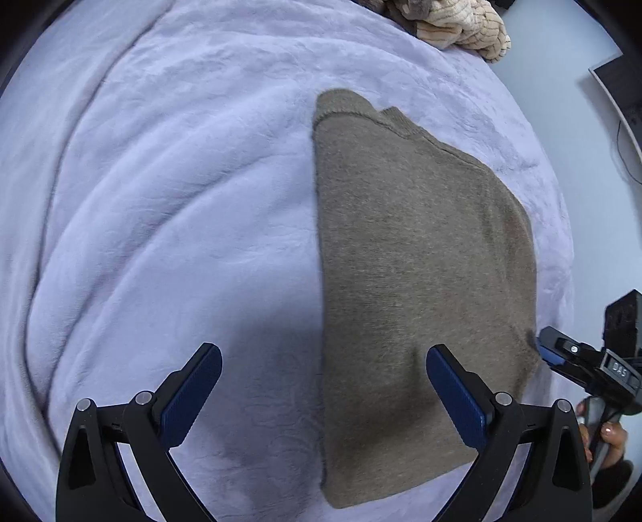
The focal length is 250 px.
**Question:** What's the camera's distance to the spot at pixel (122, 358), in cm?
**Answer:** Depth: 11.5 cm.

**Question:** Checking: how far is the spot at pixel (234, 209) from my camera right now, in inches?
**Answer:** Its depth is about 5.8 in.

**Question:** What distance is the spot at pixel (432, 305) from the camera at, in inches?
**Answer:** That's 5.9 in.

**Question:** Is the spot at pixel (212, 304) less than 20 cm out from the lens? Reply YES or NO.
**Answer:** YES

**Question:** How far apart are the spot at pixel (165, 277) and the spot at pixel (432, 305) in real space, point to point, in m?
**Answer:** approx 0.170 m

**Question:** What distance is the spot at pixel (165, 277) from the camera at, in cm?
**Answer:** Estimated at 13.3 cm.

